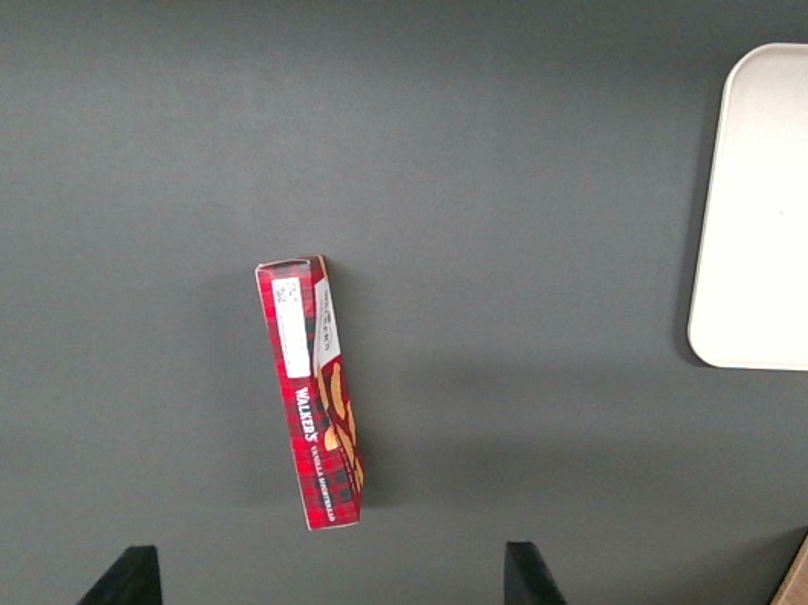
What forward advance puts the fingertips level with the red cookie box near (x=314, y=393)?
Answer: roughly 279 millimeters
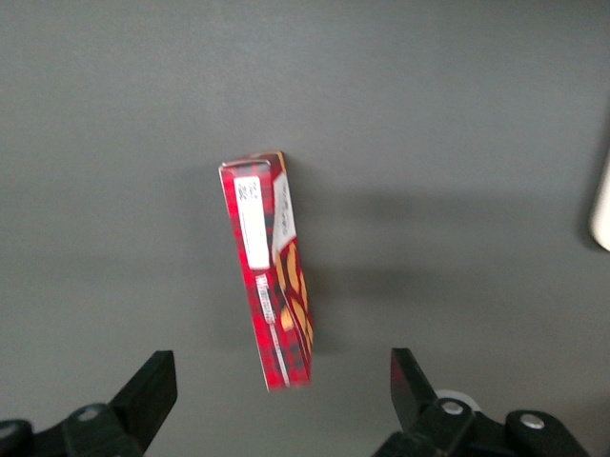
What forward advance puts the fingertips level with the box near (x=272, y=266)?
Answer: roughly 146 millimeters
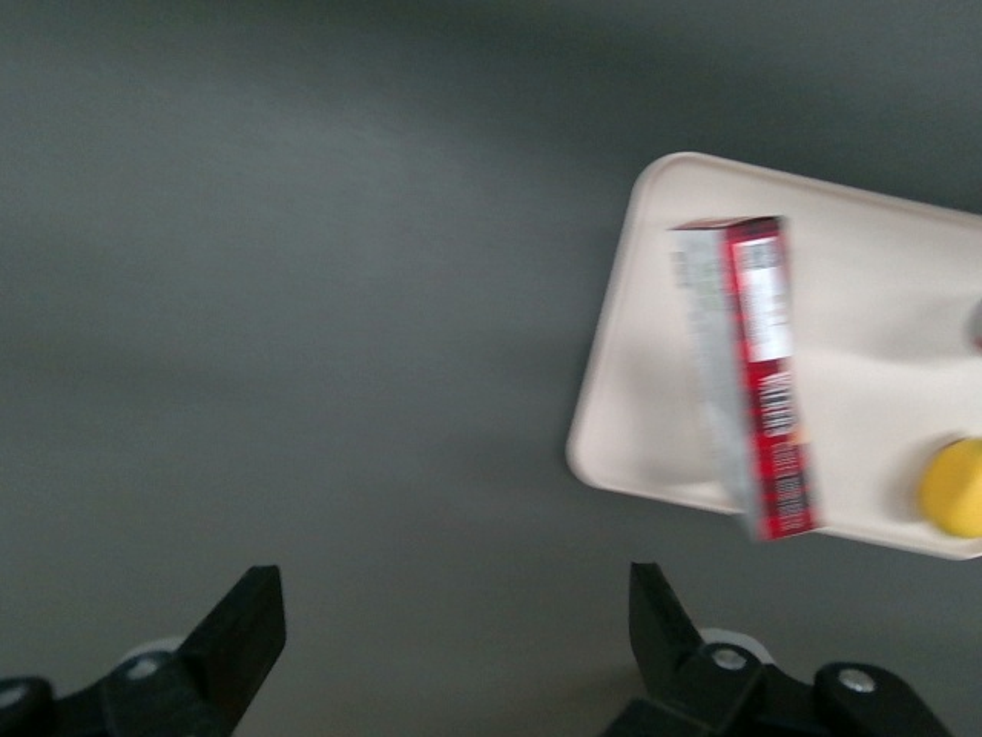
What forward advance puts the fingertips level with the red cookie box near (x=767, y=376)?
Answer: roughly 169 millimeters
